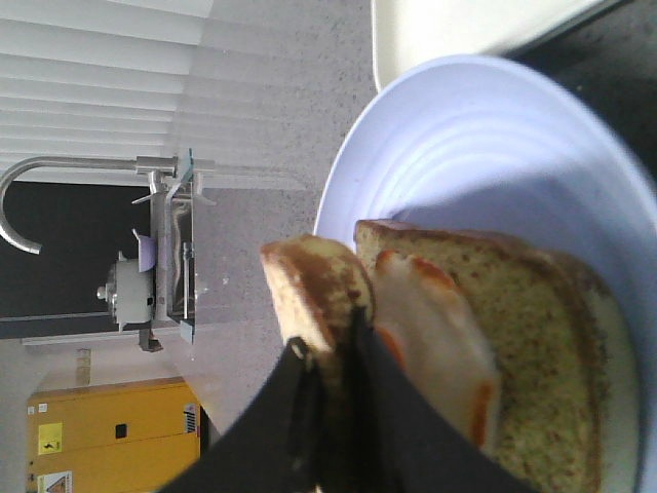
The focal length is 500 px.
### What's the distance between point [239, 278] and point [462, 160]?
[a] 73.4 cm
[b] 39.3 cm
b

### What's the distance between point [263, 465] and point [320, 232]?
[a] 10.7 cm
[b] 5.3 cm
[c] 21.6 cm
c

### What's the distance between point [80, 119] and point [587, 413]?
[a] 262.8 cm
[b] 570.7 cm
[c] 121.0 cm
c

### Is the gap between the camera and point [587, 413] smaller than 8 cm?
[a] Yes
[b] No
b

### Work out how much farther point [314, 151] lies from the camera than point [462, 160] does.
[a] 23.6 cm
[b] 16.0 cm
b

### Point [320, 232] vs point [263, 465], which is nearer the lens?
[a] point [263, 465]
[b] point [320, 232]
a

